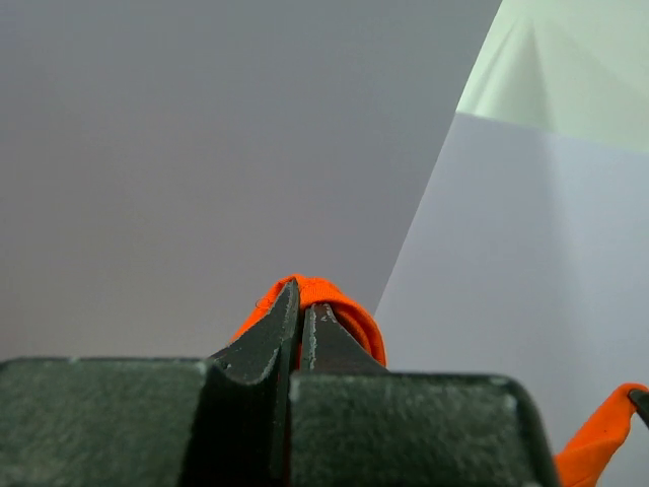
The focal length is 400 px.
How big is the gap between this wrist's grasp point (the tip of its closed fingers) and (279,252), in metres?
0.767

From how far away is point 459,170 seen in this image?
3.398 ft

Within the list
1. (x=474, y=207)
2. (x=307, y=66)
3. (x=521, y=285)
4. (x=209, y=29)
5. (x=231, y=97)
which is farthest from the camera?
(x=474, y=207)

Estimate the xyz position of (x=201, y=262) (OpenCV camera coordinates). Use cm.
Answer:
(-24.8, 3.3, 81.0)

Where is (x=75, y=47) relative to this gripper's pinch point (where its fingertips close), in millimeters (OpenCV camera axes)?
(-343, -298, 404)

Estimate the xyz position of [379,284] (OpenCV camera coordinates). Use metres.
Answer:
(0.167, 0.113, 1.169)

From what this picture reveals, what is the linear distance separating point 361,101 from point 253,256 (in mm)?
413

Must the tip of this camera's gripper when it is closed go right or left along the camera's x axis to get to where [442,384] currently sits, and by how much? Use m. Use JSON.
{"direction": "right", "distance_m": 0.016}

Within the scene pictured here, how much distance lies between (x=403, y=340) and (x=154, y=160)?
2.629ft

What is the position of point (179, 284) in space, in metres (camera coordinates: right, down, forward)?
(-0.291, 0.078, 0.806)

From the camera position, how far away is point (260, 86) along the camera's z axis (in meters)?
0.725

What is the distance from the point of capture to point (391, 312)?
1.174 metres

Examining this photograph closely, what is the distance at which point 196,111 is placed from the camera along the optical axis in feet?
2.224

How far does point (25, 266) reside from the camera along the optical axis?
2.099 feet

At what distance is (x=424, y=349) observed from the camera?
106.7cm

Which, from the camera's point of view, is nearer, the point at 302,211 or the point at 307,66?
the point at 307,66

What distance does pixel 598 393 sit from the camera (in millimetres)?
750

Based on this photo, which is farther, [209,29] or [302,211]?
[302,211]

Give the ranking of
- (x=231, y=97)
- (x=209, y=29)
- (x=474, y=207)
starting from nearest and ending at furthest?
(x=209, y=29)
(x=231, y=97)
(x=474, y=207)

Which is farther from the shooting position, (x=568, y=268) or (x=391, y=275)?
(x=391, y=275)

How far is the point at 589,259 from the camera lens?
2.592ft

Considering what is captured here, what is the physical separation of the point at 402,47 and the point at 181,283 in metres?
0.696

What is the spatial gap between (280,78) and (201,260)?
38.7cm

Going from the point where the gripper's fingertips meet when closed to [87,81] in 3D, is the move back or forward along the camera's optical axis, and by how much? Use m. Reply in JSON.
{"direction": "forward", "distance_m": 0.427}

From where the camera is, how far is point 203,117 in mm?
688

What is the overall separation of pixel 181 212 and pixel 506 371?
0.775m

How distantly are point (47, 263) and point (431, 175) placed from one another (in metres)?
0.916
